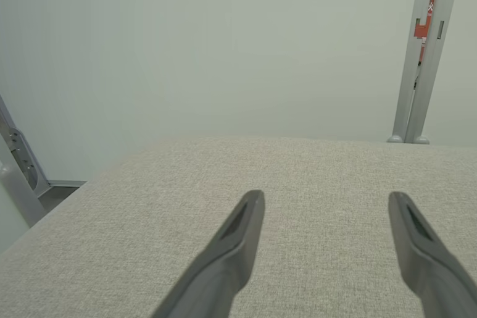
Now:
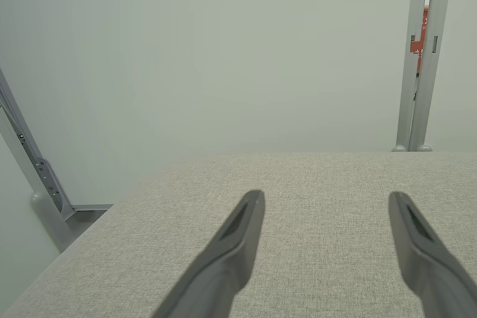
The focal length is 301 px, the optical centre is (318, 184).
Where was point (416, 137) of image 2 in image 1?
[414, 127]
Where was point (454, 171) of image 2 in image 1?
[456, 168]
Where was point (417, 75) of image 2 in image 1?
[419, 63]
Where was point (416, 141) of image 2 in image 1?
[413, 132]
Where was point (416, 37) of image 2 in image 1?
[421, 22]
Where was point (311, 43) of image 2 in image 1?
[309, 20]
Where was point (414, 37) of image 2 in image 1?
[419, 21]
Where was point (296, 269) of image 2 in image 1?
[278, 273]
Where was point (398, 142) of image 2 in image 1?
[395, 132]
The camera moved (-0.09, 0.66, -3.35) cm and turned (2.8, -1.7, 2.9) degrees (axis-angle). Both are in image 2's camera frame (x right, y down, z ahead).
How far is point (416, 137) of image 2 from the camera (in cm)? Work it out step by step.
Same point in image 1: (414, 127)
Lens distortion: small
Without the rotation = (414, 127) rotated by (-2.8, 1.7, -2.9) degrees = (420, 137)
Disparity in x = 420 − 416 = 4 px, too small to triangulate
Estimated depth ≈ 77.1 cm
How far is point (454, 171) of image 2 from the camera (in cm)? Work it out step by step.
Same point in image 1: (456, 168)
Lens distortion: small
Without the rotation = (456, 168) rotated by (-2.8, 1.7, -2.9) degrees = (466, 175)
Disparity in x = 466 − 454 = 12 px
Pixels from centre = 466 − 318 = 148 px
Depth = (focal length × move right − pixels from centre × move ahead) ÷ disparity = (301 × (-0.09) − 148 × (-3.35)) ÷ 12 = (-27.09 − (-495.8)) ÷ 12 = 468.71 ÷ 12 = 39.1 cm
